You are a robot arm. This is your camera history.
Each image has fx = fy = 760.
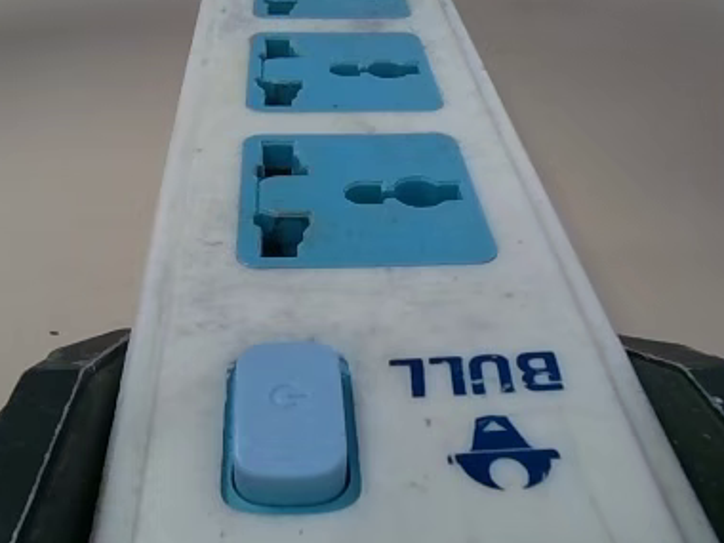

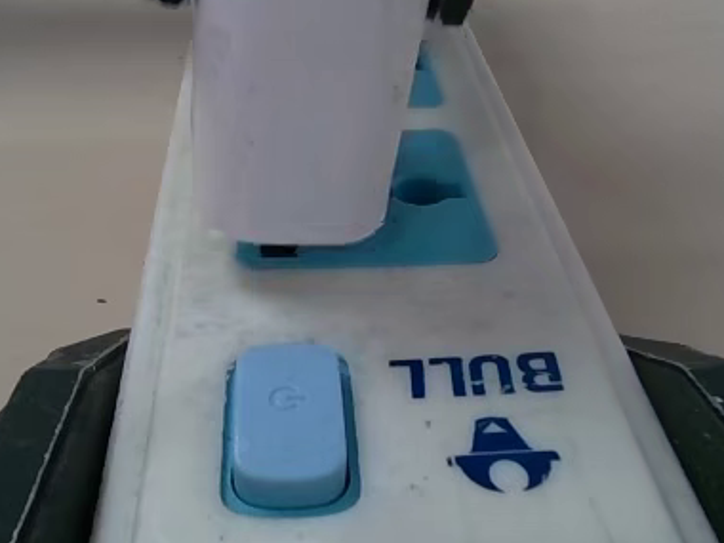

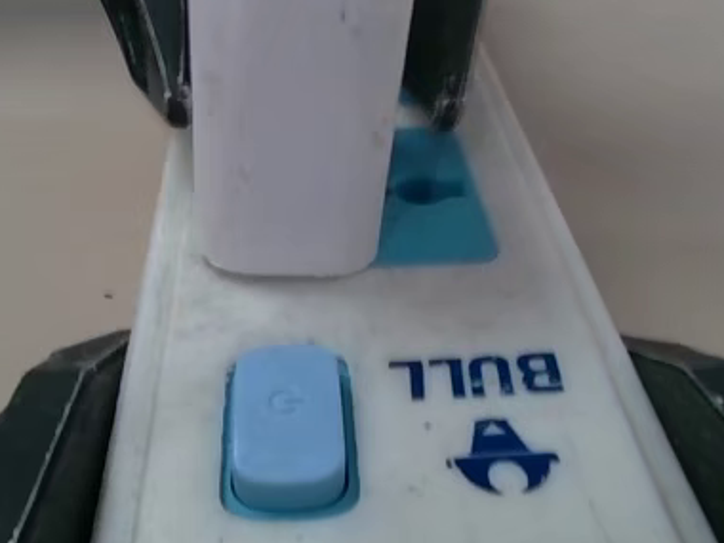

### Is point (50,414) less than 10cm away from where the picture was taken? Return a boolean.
true

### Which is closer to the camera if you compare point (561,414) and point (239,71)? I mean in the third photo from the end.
point (561,414)

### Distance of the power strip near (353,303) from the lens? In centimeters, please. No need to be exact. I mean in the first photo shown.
8cm

